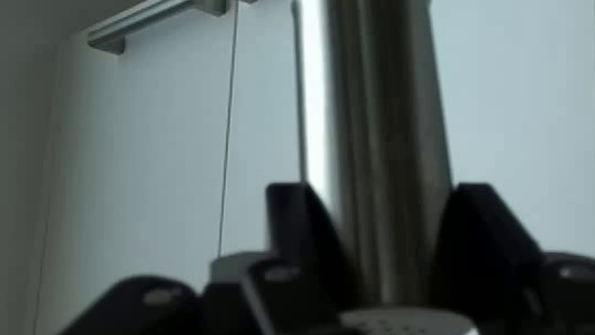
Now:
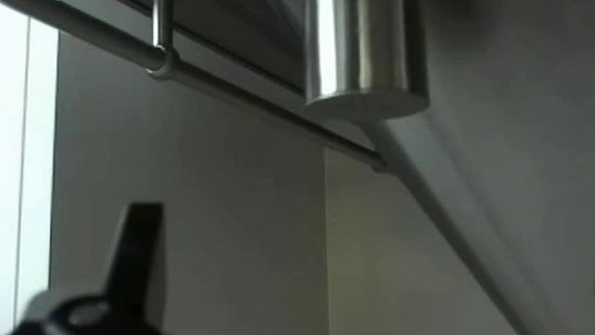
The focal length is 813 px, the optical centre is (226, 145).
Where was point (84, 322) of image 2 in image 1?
on the gripper
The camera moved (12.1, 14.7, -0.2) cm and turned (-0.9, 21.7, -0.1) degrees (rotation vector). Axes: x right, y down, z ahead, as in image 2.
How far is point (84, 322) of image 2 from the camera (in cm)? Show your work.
Same point in image 1: it moves with the camera, so can't triangulate
Depth: about 11.3 cm
